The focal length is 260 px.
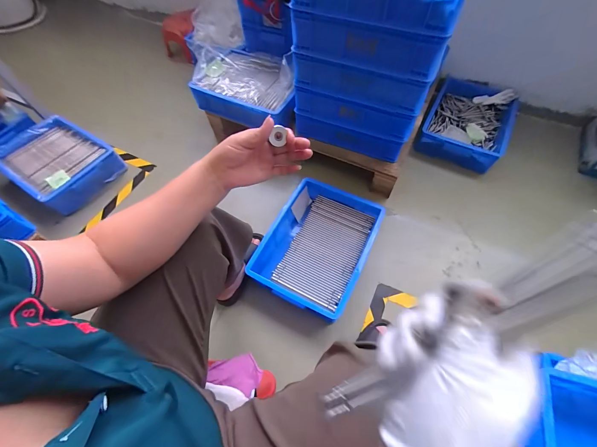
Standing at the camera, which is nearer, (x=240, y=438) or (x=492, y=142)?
(x=240, y=438)

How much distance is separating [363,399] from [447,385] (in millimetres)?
74

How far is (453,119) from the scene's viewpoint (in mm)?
1145

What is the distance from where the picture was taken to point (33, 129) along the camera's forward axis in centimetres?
114.2

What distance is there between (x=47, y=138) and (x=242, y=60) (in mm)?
923

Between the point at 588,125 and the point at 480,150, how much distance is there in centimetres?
52.3

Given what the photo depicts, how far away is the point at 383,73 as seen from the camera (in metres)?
0.719

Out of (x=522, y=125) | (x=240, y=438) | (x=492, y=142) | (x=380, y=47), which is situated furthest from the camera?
(x=522, y=125)

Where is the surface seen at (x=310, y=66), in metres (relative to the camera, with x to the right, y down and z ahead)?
(0.037, -0.490, 0.815)

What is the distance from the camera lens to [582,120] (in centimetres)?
111.4

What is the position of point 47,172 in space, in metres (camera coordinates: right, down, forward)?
(-0.996, -0.202, 1.037)

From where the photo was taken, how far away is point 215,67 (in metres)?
1.141

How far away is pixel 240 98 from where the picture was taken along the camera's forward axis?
3.378ft

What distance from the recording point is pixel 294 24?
2.542 feet

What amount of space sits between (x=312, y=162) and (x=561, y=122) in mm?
1097

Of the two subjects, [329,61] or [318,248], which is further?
[318,248]

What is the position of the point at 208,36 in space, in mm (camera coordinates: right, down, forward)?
(-436, -904, 1265)

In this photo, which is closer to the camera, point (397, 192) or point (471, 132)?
point (471, 132)

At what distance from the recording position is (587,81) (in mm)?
1038

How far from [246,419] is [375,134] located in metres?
0.848

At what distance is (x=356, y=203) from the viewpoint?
93.9 cm

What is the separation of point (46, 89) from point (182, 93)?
0.694 metres

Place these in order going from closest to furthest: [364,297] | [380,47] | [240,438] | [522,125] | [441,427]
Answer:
[441,427]
[240,438]
[380,47]
[364,297]
[522,125]
